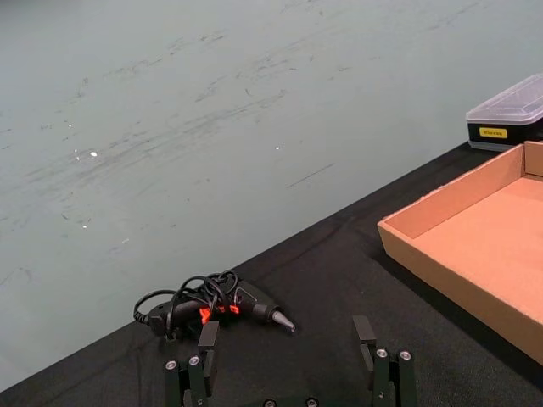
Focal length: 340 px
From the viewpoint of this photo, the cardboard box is 31.6 cm away.
